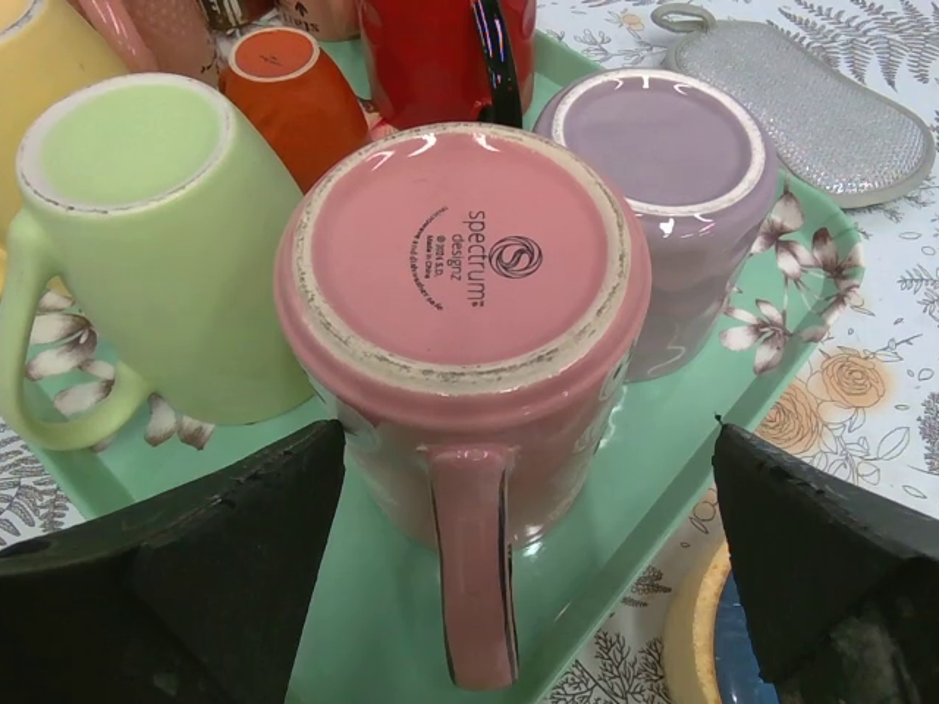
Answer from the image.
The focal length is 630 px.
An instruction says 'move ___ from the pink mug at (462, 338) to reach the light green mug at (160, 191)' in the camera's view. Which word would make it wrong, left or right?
Right.
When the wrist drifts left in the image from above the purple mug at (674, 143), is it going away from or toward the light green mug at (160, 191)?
Toward.
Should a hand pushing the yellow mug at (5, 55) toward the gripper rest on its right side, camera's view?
No.
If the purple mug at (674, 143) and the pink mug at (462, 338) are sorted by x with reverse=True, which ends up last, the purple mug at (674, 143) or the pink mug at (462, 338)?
The pink mug.
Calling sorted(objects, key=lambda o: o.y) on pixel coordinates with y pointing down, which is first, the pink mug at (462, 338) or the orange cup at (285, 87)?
The orange cup.
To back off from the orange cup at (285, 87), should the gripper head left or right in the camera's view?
Right.
